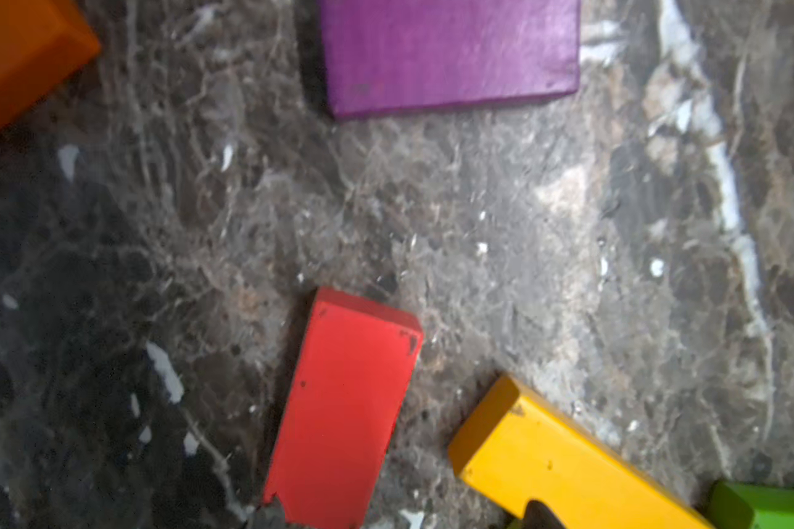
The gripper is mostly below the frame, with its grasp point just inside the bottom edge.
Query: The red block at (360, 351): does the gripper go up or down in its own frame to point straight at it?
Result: up
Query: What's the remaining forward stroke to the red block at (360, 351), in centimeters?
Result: 2.6 centimeters
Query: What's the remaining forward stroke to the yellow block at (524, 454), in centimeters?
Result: 2.1 centimeters
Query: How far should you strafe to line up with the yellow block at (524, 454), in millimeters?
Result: 37 millimeters to the right
